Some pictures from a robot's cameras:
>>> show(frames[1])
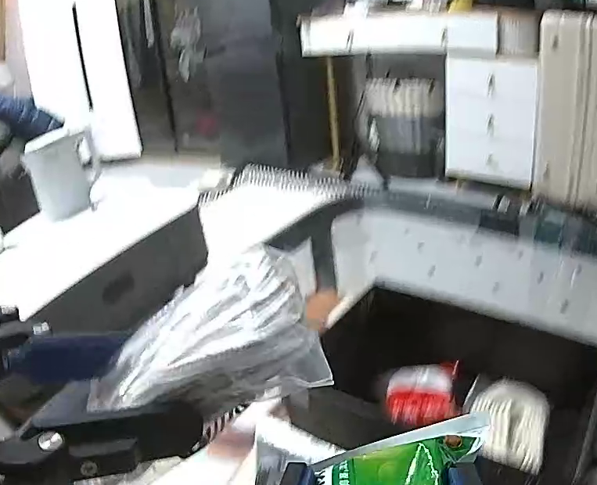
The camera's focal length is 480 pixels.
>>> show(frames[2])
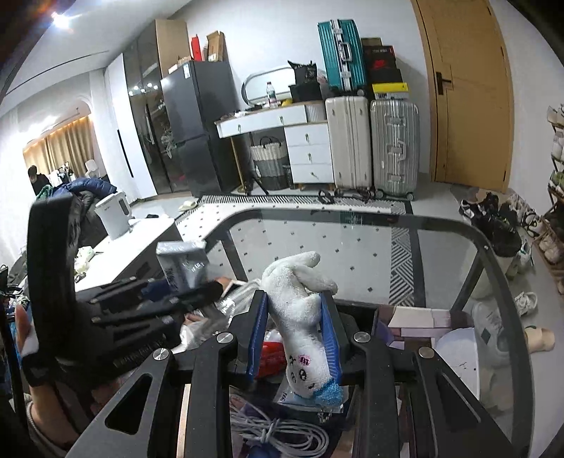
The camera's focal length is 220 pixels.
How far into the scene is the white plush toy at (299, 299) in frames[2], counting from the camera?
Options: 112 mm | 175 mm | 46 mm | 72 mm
112 mm

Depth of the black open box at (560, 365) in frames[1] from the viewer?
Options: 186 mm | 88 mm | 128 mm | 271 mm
271 mm

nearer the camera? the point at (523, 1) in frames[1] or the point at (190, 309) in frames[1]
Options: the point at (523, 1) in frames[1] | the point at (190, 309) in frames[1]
the point at (190, 309) in frames[1]

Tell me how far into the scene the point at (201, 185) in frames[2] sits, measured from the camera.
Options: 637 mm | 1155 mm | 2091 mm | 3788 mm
2091 mm

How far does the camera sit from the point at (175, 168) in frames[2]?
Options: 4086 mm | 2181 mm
2181 mm

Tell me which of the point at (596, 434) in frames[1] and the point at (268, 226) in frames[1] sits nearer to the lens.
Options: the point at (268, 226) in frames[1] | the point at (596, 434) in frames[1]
the point at (596, 434) in frames[1]

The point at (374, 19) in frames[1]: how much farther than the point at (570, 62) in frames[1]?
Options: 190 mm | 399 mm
399 mm

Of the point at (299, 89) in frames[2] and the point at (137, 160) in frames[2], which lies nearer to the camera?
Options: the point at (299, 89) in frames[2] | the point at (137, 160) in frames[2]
the point at (299, 89) in frames[2]

